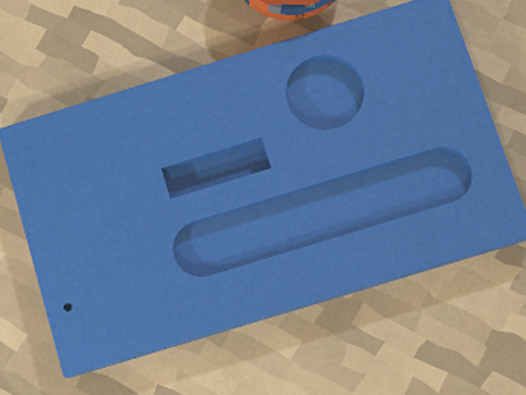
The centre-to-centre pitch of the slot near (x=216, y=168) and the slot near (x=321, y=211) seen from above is 52 millimeters.
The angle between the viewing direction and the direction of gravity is 13°.
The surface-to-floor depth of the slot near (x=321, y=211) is 5 millimeters.
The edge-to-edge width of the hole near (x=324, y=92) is 36 millimeters.
